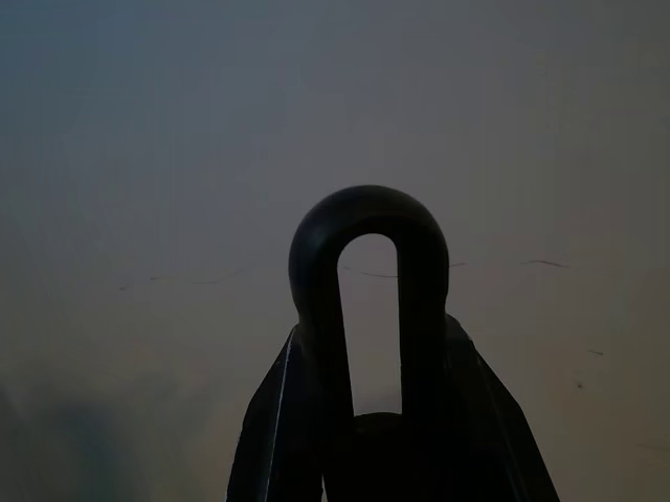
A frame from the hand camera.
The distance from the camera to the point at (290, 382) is 7.4cm.
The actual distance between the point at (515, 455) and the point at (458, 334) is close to 2.4cm.
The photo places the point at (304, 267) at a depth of 7.0cm.
